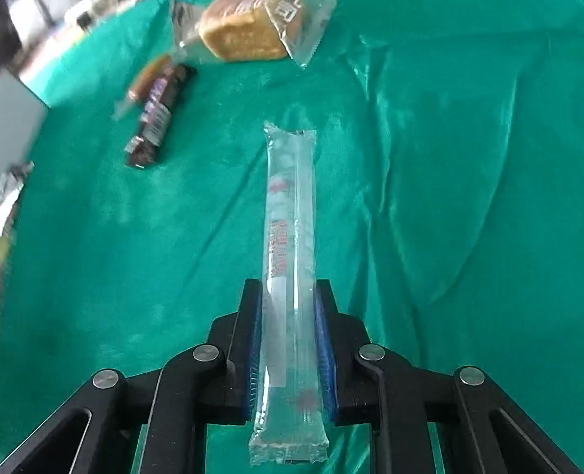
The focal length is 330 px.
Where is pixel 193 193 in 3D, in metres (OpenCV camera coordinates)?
(-0.062, -0.027, 0.201)

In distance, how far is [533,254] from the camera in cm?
12.5

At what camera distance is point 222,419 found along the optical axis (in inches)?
2.70

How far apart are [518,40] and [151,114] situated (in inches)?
11.18

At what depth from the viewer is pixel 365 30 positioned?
8.20 inches

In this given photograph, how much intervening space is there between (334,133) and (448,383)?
0.149 m

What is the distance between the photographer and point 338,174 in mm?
173

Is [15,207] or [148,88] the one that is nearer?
[148,88]

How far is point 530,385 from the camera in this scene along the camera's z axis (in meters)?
0.106

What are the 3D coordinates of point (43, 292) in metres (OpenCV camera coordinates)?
(-0.212, 0.054, 0.221)

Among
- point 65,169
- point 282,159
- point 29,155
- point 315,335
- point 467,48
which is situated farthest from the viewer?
point 29,155

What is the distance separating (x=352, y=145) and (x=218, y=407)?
5.91 inches

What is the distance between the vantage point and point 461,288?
133mm

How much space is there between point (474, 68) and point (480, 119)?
4.4 cm

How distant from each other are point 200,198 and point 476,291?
162 mm

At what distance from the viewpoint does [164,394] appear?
0.064 m

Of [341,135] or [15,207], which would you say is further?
[15,207]

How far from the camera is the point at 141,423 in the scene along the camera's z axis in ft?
0.217

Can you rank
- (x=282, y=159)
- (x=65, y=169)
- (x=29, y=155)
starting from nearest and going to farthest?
(x=282, y=159)
(x=65, y=169)
(x=29, y=155)

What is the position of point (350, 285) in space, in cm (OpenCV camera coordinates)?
(2.7, 2.3, 15.0)

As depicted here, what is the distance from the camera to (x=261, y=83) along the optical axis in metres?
0.219

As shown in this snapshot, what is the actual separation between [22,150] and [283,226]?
0.446 m

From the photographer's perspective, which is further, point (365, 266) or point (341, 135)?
point (341, 135)
